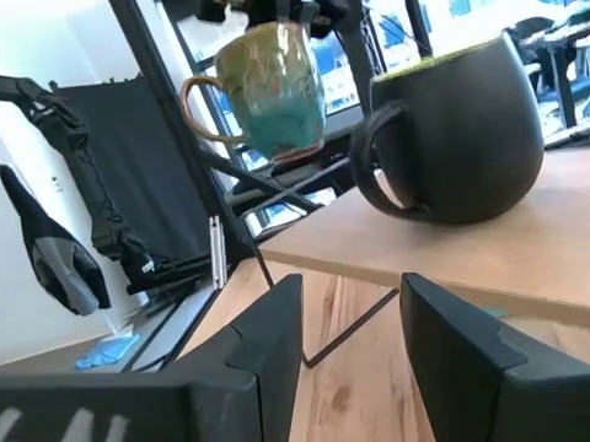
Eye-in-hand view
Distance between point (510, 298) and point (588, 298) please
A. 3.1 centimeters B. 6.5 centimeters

A

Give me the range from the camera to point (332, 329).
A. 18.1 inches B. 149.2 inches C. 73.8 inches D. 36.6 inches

A

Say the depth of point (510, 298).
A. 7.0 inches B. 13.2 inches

A

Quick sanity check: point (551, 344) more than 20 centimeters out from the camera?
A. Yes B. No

A

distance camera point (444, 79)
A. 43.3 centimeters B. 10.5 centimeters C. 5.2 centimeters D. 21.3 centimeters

D

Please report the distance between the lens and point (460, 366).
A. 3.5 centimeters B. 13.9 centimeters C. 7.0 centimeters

C

